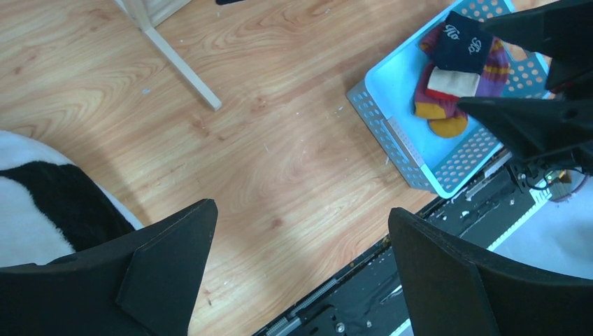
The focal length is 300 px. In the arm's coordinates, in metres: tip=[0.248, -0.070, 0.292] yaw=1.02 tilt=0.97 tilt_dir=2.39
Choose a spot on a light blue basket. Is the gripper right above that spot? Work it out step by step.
Light blue basket: pixel (437, 162)
Where the gripper would land: (246, 197)
Offset right in the picture ≈ 0.317 m
Offset up in the picture ≈ 0.062 m
Picture right, in the arm's axes = (cos(yaw), sin(yaw)) = (cos(1.02), sin(1.02)) = (0.523, 0.852)
Picture up, in the arm's axes = (-sin(yaw), cos(yaw)) = (-0.852, 0.523)
Move = offset right × picture right + offset up × picture up = 0.317 × (0.523, 0.852) + 0.062 × (-0.852, 0.523) = (0.113, 0.303) m
New position = tip + move = (0.248, -0.070) + (0.113, 0.303) = (0.361, 0.233) m
Length of the move = √(0.113² + 0.303²) = 0.323 m
Lined up (within 0.02 m)? 0.323 ≥ 0.02, so no
